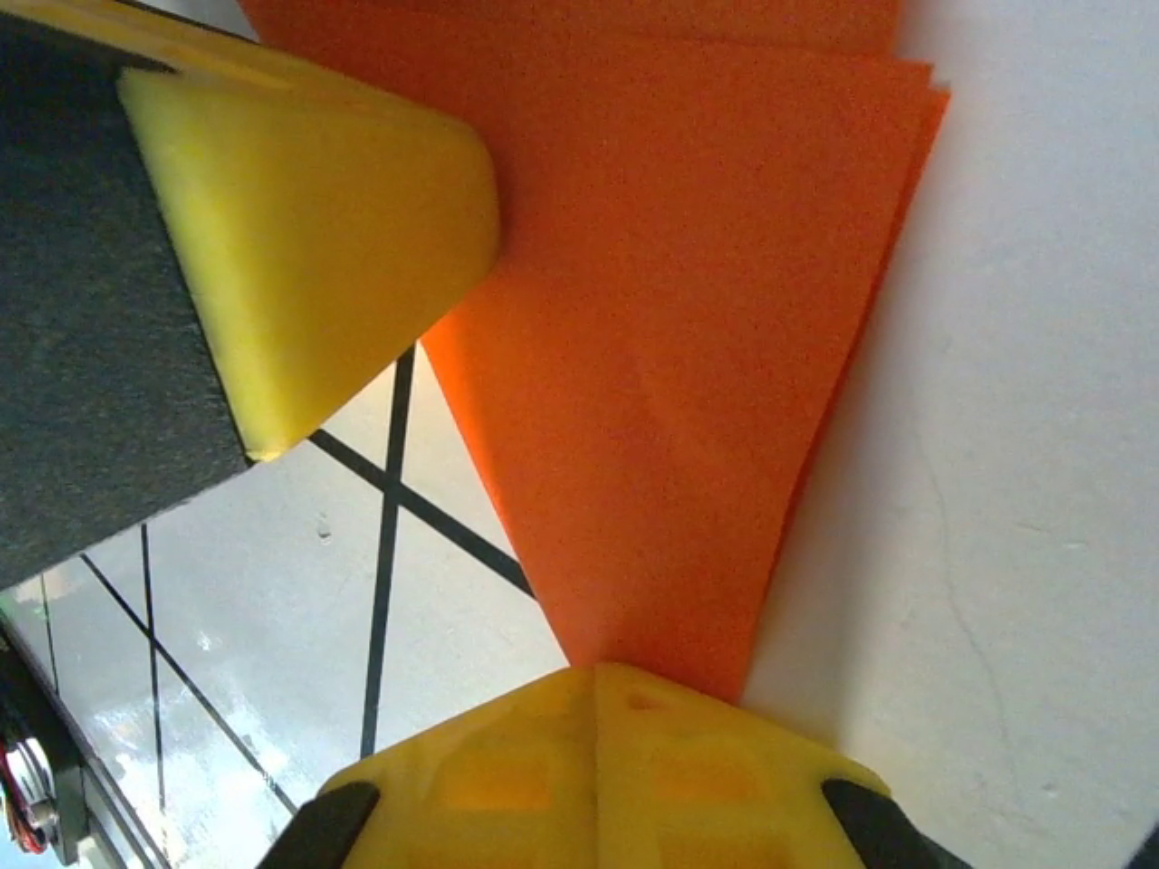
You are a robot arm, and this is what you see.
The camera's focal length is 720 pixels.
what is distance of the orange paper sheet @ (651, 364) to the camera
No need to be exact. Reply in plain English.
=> About 8 cm.
